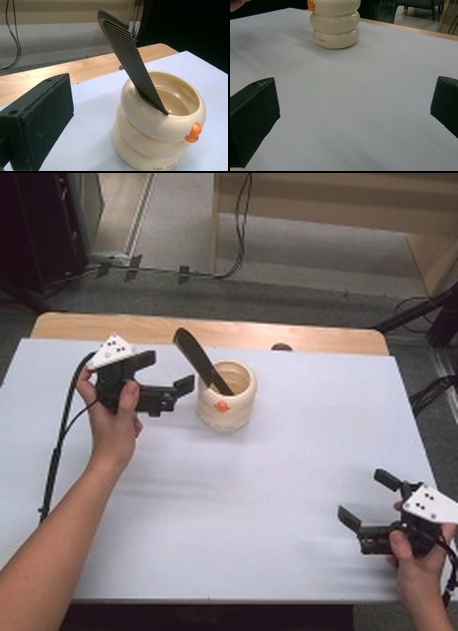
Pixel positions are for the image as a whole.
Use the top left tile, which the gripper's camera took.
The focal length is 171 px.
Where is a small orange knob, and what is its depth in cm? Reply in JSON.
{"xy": [194, 132], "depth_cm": 17.1}
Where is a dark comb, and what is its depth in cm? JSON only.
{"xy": [130, 61], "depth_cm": 13.1}
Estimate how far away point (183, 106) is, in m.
0.233
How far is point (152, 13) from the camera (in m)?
1.405
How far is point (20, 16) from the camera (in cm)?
119.9
